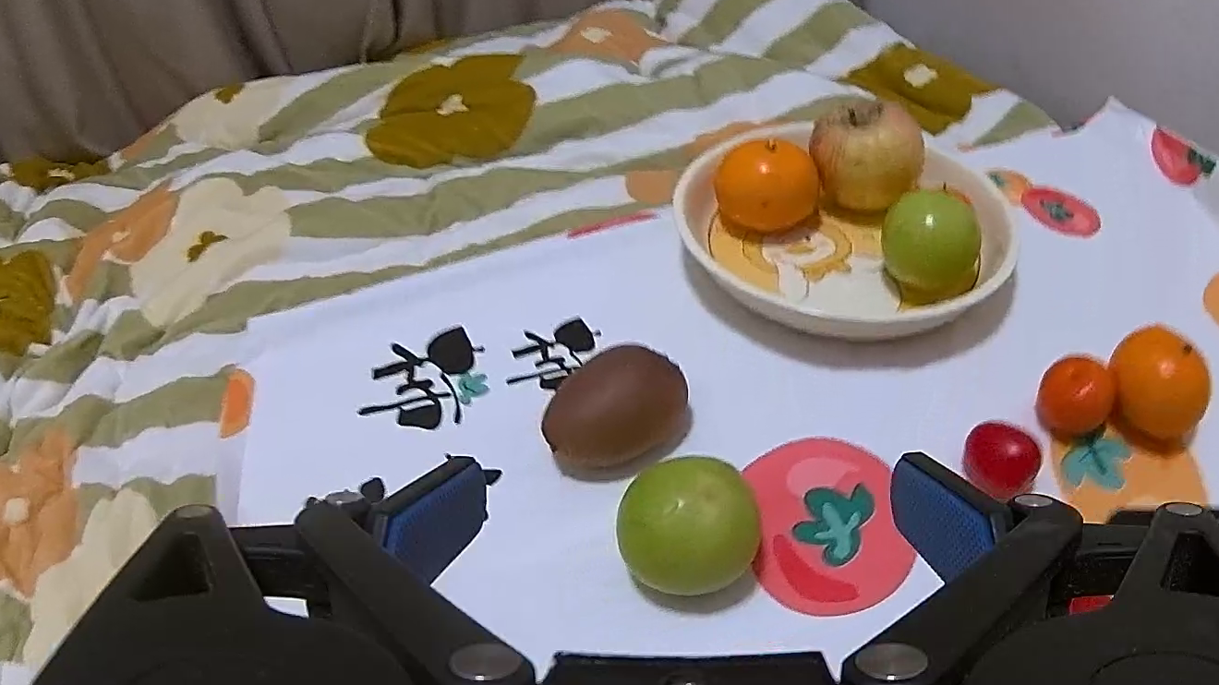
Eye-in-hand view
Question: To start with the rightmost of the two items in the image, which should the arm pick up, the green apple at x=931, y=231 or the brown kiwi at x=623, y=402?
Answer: the green apple

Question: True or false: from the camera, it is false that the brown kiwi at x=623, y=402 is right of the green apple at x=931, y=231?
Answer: true

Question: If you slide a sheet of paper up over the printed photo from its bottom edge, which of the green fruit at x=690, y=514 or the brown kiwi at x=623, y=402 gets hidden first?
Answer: the green fruit

